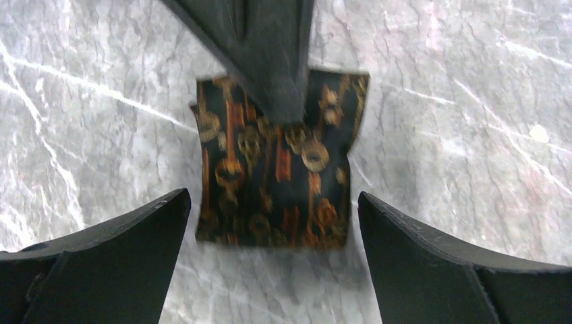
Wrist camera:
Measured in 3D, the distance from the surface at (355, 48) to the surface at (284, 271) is 142 mm.
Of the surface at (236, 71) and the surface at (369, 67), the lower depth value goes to the surface at (236, 71).
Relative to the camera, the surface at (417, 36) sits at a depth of 182 mm.
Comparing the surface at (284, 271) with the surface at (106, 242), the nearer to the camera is the surface at (106, 242).
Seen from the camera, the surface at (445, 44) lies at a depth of 180 mm.
